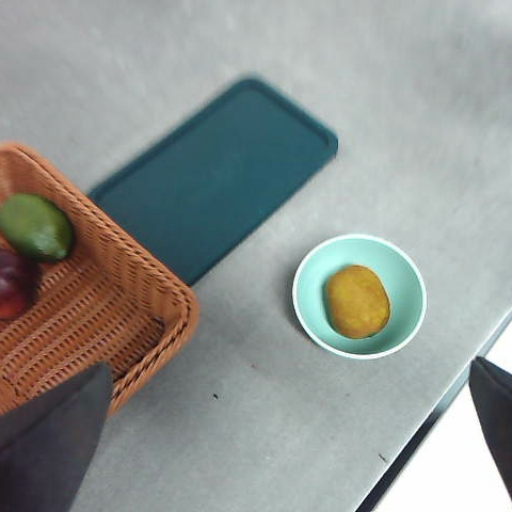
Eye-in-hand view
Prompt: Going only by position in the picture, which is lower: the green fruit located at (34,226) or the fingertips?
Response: The fingertips are lower in the picture.

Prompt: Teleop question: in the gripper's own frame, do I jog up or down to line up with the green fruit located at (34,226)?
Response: In the gripper's own frame, the vertical direction toward the green fruit located at (34,226) is down.

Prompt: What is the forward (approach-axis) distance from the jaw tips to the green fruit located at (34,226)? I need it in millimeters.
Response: Around 328 mm to go.

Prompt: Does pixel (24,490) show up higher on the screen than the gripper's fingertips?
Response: No.

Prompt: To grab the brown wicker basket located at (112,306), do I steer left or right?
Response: Left, I think.

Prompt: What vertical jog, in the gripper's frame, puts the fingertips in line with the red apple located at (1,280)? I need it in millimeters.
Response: The up/down move of the end effector in its own frame that lines it up with the red apple located at (1,280) is 97 mm down.

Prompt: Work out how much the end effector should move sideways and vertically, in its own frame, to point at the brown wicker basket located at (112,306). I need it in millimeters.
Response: Move the gripper 176 mm left and 140 mm down.

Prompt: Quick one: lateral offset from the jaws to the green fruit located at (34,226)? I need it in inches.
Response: Probably 9.5 in left.

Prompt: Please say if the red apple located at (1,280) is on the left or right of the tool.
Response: Going by the photo, left.

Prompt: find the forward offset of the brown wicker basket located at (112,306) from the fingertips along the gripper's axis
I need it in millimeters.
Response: Roughly 320 mm ahead of the tips.

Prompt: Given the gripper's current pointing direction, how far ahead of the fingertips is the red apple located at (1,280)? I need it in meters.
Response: That'd be 0.287 m.

